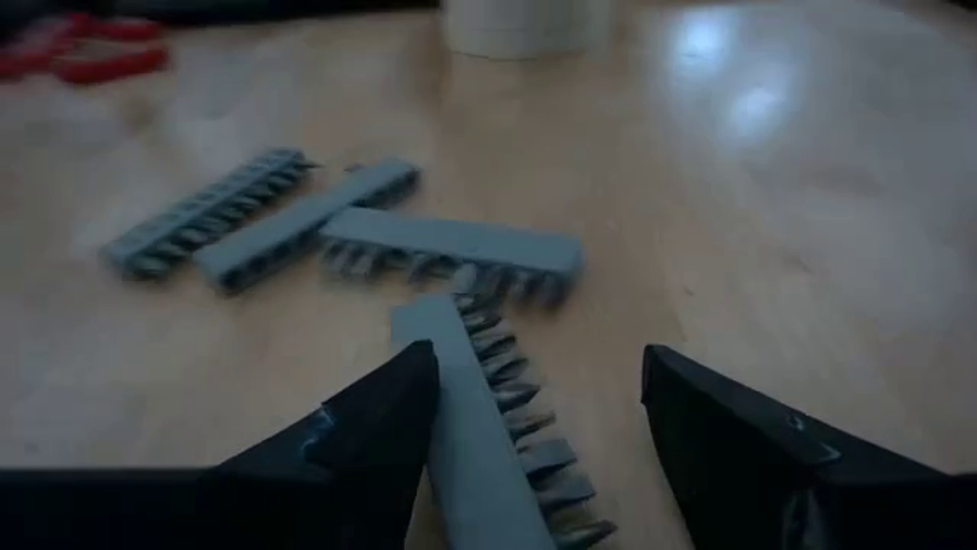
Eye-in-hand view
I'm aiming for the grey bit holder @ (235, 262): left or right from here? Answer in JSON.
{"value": "left"}

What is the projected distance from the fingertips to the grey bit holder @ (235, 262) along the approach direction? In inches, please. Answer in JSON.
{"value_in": 1.7}

